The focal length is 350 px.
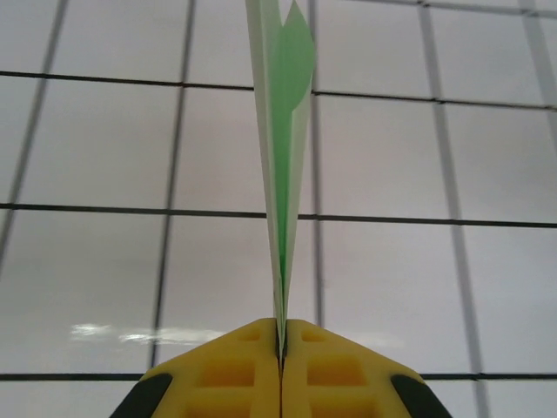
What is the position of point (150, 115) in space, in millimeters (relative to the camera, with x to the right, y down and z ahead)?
(-92, -69, 248)

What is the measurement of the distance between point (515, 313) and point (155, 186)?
25.5 cm

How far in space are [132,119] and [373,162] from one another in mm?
177

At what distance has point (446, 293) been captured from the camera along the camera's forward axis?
0.744ft

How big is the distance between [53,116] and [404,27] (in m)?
0.29

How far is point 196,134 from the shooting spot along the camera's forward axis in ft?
0.81

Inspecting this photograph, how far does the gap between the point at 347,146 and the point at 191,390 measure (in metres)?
0.22

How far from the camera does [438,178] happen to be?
251 mm

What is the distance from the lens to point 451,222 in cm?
24.2

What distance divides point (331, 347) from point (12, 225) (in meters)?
0.23

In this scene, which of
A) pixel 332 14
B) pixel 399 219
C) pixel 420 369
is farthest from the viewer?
pixel 332 14

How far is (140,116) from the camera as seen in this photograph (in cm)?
24.7

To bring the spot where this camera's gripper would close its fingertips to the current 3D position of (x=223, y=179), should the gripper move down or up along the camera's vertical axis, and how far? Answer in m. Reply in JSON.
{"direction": "up", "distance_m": 0.056}

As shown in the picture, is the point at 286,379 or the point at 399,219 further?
the point at 399,219

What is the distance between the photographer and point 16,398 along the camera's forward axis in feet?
0.62

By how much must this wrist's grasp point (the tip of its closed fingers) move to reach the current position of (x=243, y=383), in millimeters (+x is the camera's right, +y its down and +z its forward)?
(-9, 3, -19)

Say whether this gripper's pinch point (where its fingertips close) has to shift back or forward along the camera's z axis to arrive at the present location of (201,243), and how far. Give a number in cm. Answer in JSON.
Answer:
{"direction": "forward", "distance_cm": 13.0}

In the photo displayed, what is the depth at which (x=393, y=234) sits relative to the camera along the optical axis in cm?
23.6

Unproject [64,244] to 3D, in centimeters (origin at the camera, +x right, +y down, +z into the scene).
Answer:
(-13.4, 2.1, 21.6)

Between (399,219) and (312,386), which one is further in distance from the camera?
(399,219)

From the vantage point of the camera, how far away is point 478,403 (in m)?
0.21

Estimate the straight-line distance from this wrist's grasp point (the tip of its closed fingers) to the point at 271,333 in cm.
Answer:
1.3

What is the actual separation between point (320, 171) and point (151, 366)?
0.540 feet

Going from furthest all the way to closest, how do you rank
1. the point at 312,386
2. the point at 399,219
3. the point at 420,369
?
the point at 399,219 → the point at 420,369 → the point at 312,386

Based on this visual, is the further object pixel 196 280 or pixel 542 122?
pixel 542 122

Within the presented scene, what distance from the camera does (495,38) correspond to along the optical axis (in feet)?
0.97

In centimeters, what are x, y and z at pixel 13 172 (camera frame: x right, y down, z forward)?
(-17.6, -2.5, 22.7)
